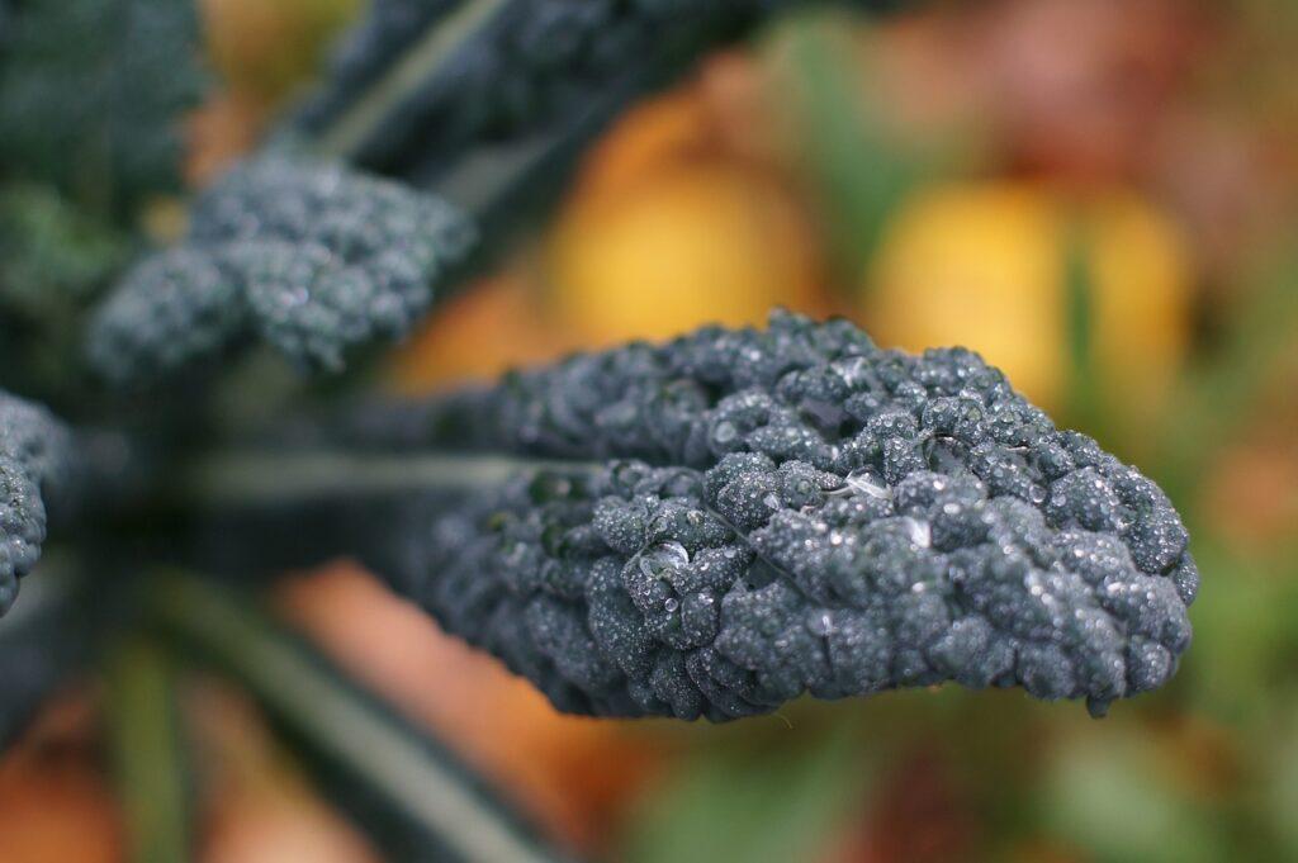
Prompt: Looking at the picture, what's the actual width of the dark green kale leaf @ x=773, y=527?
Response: 59 mm

